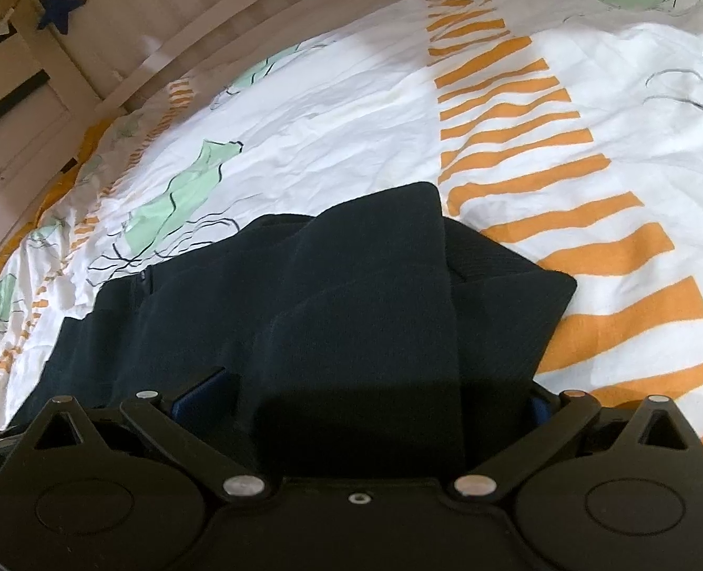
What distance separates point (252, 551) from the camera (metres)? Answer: 0.043 metres
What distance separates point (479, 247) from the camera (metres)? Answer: 0.149 metres
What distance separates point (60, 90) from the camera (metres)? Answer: 1.034 metres
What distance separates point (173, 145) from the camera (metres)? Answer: 0.657 metres
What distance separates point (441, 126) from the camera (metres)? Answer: 0.257 metres
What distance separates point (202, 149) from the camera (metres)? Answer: 0.589 metres
